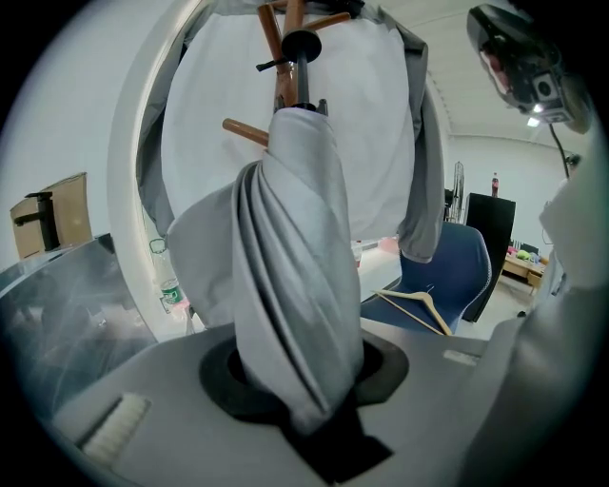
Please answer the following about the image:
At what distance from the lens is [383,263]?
1.070 meters

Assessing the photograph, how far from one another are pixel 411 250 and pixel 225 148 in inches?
14.27

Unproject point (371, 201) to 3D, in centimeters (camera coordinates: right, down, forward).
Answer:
(9.6, -6.0, 19.4)

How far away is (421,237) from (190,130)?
0.411m

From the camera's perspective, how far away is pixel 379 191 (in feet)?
0.614

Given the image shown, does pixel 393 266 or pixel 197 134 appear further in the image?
pixel 393 266

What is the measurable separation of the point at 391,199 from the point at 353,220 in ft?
0.216

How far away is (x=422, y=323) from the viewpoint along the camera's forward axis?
1.391 ft

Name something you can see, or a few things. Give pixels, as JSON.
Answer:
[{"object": "umbrella", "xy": [286, 257]}]

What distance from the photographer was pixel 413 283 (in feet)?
2.045

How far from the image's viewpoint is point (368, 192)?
191 mm

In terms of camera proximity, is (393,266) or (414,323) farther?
(393,266)

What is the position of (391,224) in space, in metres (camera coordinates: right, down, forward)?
(0.138, -0.028, 0.209)

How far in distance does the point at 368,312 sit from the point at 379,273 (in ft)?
1.523

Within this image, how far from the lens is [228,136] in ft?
0.536

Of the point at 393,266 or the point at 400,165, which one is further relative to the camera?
the point at 393,266

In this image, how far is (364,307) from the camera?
58.5cm

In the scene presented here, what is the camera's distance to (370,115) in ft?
0.509
